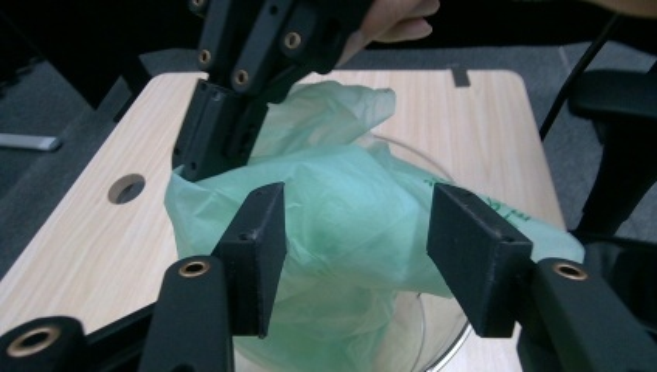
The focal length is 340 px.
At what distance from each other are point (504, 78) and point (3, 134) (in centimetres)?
217.6

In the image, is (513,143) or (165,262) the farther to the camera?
(513,143)

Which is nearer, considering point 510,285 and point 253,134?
point 510,285

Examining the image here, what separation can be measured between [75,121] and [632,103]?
2100 mm

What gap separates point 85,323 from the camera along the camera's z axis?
33.5 centimetres

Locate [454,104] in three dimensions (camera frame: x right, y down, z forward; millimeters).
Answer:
(172, -112, 459)

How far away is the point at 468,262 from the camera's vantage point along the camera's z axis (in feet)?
0.260

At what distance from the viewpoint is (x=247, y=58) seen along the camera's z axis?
0.113 meters

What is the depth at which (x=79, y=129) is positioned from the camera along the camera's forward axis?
1641mm

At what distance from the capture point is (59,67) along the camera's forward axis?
49.87 inches

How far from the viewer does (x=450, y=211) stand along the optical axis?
9.0 centimetres

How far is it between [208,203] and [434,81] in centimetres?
45.1

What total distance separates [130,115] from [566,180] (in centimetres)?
125.5

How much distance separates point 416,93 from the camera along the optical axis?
48.1 centimetres

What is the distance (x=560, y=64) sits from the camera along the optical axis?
57.89 inches

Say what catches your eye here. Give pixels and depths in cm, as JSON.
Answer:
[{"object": "tabletop", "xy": [68, 250], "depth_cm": 39.1}, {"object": "bag", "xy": [349, 210], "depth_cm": 11.2}]

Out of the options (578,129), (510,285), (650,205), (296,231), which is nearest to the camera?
(510,285)

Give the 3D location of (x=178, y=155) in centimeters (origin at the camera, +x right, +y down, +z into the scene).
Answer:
(-5.6, -1.1, 12.5)
